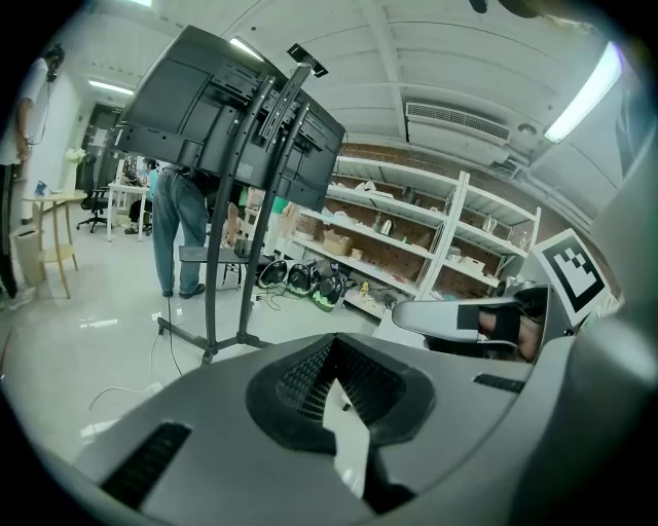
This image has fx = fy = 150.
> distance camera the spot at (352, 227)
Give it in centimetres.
Somewhere near 183.4 centimetres.
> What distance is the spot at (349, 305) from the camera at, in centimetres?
Approximately 207.7 centimetres.
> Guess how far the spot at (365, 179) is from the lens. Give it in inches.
The camera is 92.4 inches from the spot at (365, 179).
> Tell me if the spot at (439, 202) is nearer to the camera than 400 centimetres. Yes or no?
yes
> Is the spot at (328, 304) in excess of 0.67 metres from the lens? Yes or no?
yes
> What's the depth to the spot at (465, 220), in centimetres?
Depth: 177.0 centimetres.
